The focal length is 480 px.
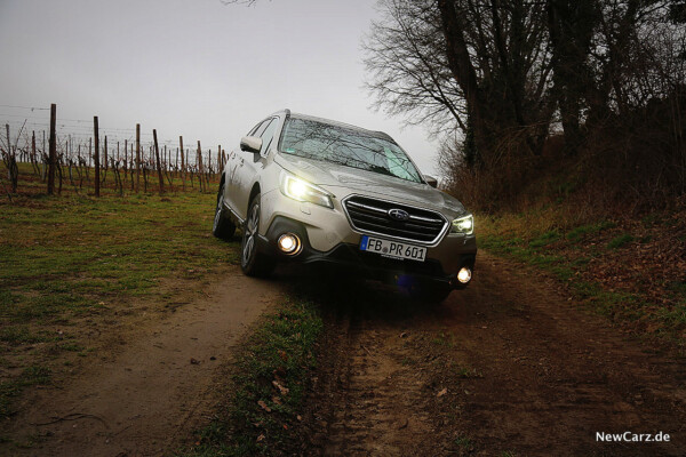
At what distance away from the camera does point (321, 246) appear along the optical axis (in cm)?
445

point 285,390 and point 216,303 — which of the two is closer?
point 285,390

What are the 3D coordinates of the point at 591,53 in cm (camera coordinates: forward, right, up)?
(1108, 569, 401)

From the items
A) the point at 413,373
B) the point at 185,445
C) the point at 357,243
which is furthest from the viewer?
the point at 357,243

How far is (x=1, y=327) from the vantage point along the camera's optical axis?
3.35 meters

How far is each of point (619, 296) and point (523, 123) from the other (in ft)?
32.9

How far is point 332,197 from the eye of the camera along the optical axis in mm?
4520

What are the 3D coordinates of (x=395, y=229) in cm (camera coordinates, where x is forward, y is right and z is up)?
(453, 49, -1)

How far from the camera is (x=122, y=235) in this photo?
808cm

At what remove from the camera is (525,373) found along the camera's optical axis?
12.5 ft

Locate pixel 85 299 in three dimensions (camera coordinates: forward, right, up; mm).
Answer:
(4184, -2226, -617)

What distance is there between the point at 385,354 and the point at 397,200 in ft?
4.71

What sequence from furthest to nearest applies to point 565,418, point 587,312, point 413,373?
point 587,312 → point 413,373 → point 565,418

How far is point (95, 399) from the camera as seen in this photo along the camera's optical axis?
259cm

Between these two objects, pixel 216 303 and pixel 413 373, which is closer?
pixel 413 373

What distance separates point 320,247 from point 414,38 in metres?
17.1

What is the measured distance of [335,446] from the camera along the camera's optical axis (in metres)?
2.68

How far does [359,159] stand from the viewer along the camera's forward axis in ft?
18.9

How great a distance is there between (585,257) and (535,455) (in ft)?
20.6

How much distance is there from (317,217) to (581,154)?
31.0 ft

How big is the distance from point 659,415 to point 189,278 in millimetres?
4454

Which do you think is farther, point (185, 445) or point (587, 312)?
point (587, 312)

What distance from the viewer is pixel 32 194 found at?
14.1 metres
